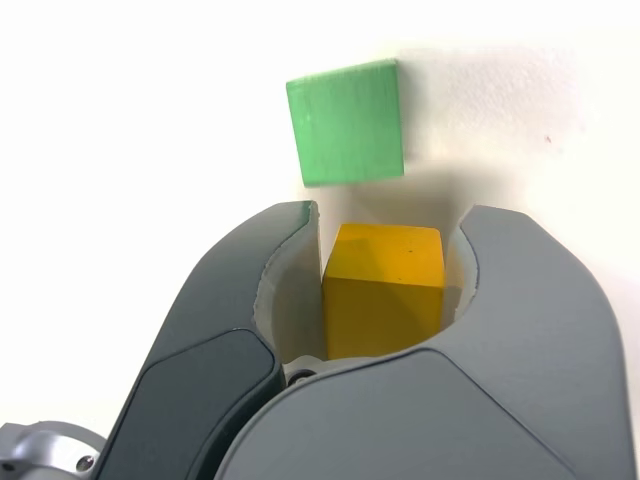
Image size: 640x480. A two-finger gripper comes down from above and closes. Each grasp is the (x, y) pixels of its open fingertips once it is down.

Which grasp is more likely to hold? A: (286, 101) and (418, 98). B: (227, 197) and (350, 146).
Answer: A

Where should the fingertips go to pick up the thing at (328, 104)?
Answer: [[282, 127], [426, 104]]

